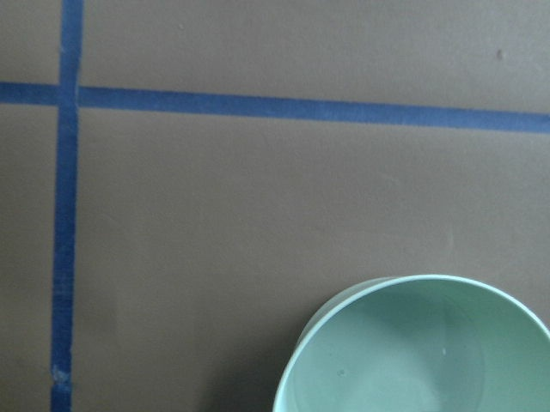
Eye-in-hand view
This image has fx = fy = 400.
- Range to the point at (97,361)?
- Approximately 19.3 centimeters
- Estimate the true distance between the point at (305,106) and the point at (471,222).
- Approximately 10.1 centimeters
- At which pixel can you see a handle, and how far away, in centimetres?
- There isn't a handle in this view.
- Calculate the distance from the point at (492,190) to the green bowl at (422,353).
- Approximately 8.8 centimeters
